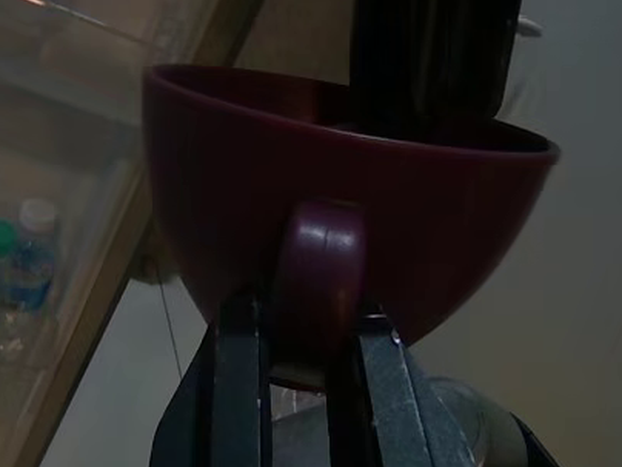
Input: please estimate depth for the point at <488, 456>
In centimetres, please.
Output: About 34.2 cm.
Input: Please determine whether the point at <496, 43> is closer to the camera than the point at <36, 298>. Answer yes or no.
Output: Yes.
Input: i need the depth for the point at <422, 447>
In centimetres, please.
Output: About 7.3 cm.
